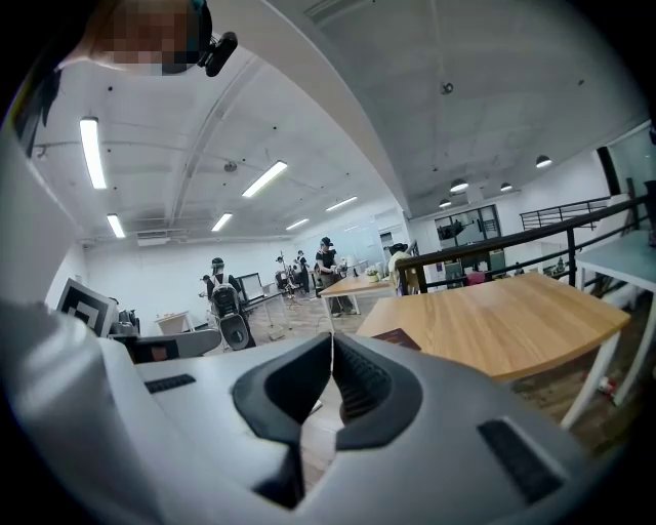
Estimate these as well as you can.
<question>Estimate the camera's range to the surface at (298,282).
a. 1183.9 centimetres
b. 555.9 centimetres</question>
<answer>b. 555.9 centimetres</answer>
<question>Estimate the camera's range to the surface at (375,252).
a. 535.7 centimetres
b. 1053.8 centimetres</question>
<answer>a. 535.7 centimetres</answer>
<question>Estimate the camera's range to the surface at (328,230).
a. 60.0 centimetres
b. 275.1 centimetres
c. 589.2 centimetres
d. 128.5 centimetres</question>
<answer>c. 589.2 centimetres</answer>
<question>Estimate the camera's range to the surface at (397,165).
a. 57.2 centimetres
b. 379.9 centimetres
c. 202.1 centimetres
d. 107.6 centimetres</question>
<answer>b. 379.9 centimetres</answer>
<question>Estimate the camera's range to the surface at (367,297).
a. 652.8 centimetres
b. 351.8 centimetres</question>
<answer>b. 351.8 centimetres</answer>
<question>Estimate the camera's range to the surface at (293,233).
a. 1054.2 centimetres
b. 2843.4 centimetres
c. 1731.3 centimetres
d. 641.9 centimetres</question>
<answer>d. 641.9 centimetres</answer>
